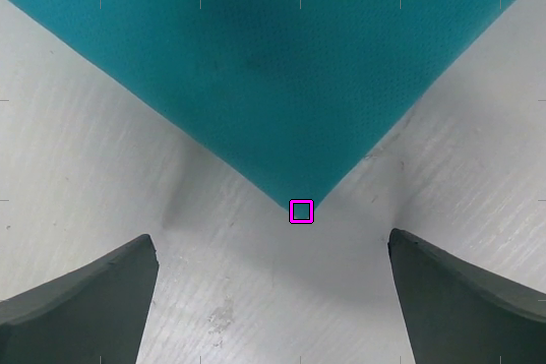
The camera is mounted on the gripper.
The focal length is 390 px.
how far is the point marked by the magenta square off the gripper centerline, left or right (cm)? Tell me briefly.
0.9 centimeters to the right.
